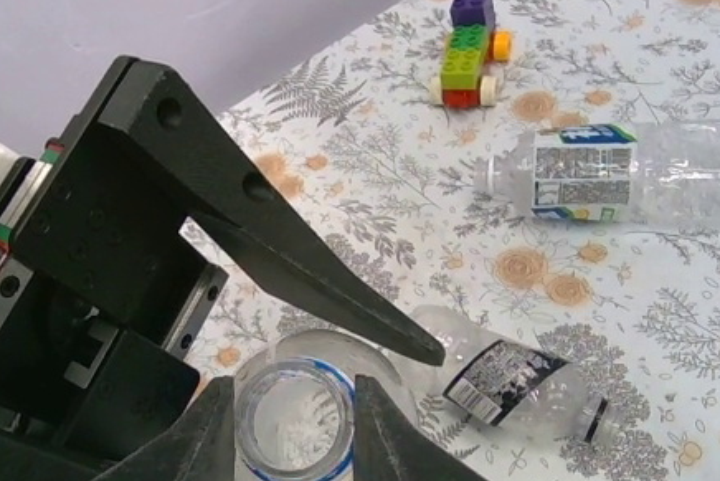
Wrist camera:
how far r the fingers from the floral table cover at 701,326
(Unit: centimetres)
40.9

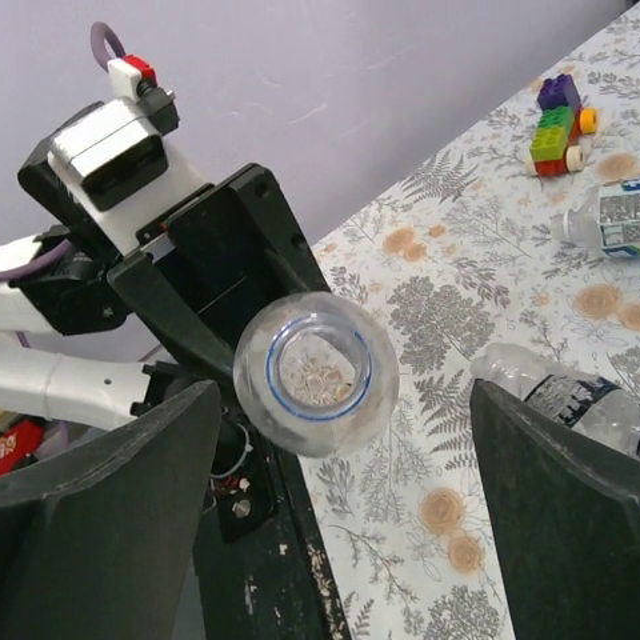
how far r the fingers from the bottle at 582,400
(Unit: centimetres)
28.9

